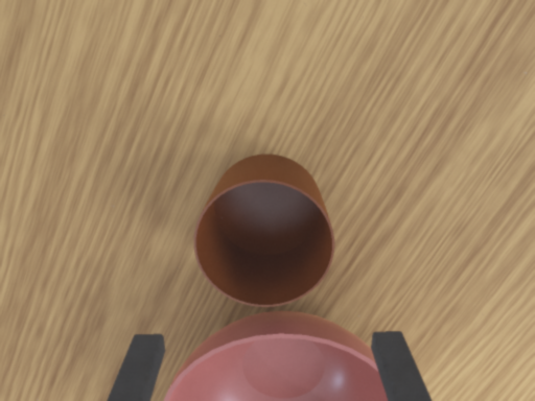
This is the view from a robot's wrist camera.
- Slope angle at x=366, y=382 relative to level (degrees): 51
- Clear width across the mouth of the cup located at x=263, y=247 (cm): 7.5
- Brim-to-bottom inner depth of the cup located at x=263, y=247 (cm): 5.9
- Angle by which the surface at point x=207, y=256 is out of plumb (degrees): 1
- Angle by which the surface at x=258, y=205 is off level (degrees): 0
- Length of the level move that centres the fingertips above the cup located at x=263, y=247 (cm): 0.9
